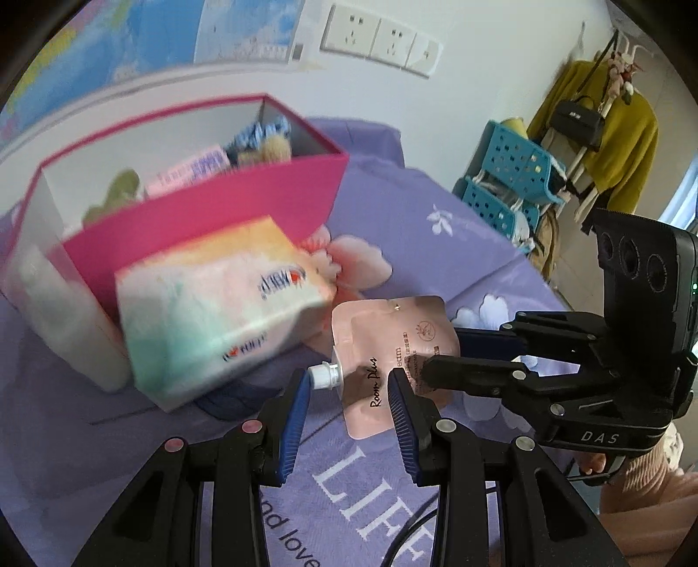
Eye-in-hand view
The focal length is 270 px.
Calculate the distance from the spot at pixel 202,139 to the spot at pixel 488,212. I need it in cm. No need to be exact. 77 centimetres
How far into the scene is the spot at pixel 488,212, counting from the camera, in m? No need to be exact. 0.71 metres
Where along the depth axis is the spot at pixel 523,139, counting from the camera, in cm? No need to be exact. 52 centimetres
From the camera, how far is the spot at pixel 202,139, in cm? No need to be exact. 23 centimetres
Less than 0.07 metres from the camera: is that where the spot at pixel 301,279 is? No
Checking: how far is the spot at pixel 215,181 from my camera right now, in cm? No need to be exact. 14 centimetres
